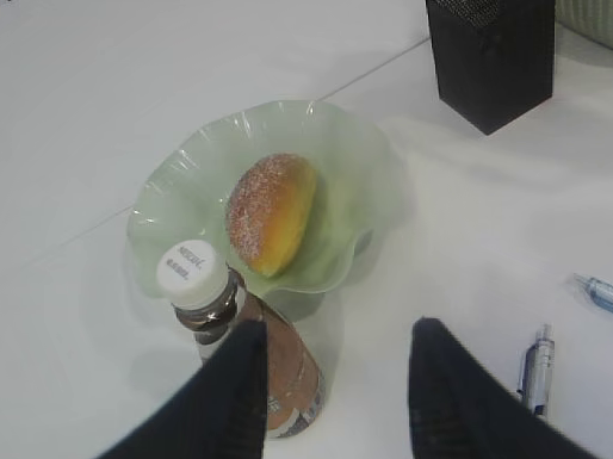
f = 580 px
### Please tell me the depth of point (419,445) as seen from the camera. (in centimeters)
11.1cm

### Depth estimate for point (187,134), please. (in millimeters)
618mm

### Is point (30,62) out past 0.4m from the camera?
yes

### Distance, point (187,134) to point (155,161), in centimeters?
4.4cm

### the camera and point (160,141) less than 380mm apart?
no

